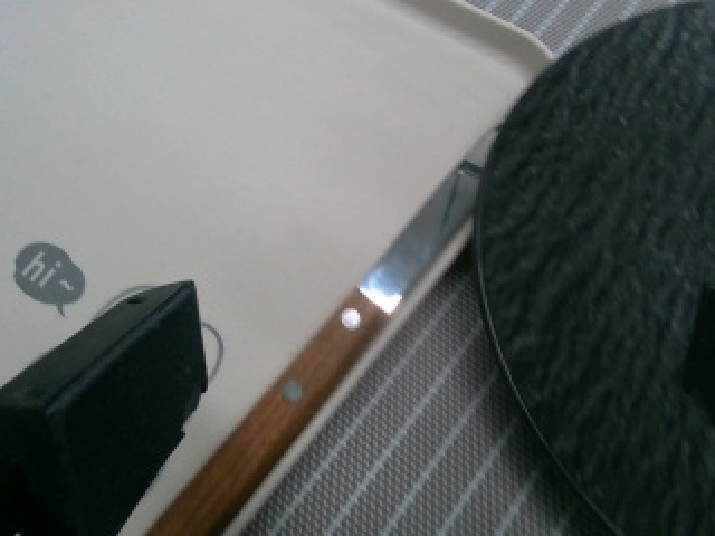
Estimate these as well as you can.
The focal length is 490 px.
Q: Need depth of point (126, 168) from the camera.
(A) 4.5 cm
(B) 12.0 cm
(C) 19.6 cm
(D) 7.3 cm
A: C
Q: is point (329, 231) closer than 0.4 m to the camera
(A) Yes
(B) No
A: A
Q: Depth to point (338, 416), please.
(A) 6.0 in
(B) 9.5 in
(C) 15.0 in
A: A
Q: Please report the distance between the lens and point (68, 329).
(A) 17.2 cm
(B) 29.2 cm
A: A
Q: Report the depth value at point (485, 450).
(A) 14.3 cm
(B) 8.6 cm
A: A
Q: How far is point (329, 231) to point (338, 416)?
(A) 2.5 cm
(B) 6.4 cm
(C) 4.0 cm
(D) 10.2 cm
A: B
